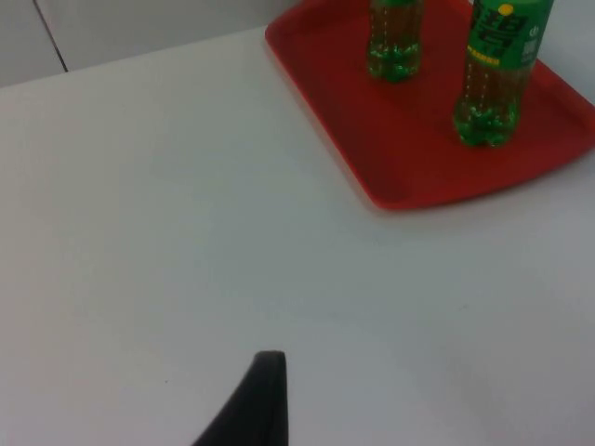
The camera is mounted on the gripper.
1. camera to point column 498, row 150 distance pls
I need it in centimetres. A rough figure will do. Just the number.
57
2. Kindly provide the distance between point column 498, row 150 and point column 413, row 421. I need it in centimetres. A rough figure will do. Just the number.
29
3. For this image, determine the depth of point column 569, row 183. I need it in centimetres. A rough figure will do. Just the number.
54
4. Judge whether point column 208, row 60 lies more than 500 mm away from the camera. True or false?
True
